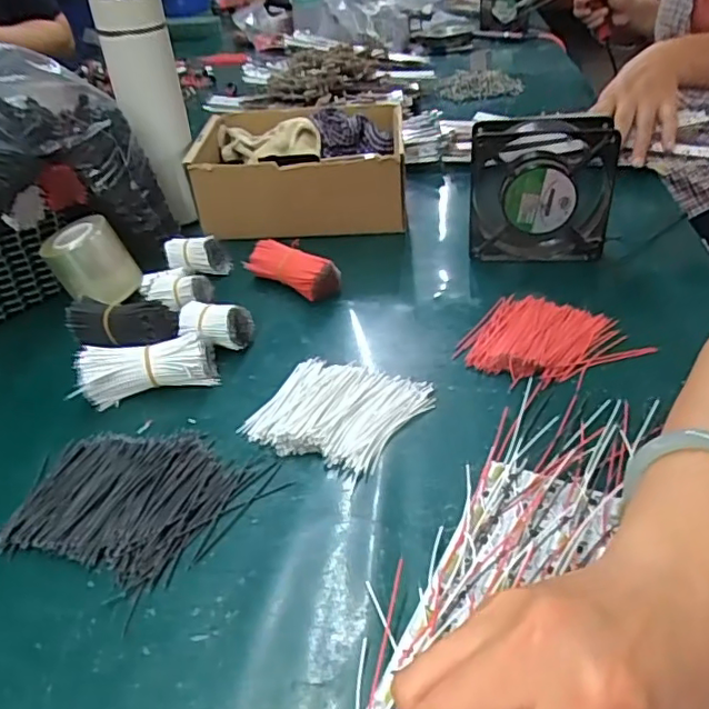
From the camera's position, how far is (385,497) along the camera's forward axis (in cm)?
36.2

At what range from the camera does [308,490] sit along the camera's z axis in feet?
1.207

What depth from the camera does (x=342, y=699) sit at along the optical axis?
26.9cm

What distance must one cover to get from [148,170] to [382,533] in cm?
42.2

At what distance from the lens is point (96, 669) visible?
287mm

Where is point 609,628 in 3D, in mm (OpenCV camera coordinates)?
(80, 86, 197)

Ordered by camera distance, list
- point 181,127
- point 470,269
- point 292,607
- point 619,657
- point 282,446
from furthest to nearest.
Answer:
point 181,127 → point 470,269 → point 282,446 → point 292,607 → point 619,657

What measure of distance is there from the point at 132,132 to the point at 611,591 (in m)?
0.536

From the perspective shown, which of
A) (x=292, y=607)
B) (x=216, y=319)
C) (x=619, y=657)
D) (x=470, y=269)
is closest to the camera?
(x=619, y=657)

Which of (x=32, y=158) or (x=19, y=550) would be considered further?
(x=32, y=158)

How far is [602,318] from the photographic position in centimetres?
49.1

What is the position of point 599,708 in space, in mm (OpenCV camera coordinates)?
(70, 101, 178)

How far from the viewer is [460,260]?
0.589 meters

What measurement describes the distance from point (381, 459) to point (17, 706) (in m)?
0.217

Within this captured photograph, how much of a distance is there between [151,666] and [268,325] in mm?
282

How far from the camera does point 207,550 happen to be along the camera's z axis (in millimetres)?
339

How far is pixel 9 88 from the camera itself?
1.515 ft

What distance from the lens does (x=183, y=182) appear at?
63.1 centimetres

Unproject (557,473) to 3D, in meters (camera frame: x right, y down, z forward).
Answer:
(0.116, 0.068, 0.356)

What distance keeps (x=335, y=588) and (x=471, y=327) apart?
25.5 cm

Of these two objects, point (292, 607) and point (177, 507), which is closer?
point (292, 607)

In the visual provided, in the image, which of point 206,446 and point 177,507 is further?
point 206,446

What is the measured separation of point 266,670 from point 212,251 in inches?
15.71
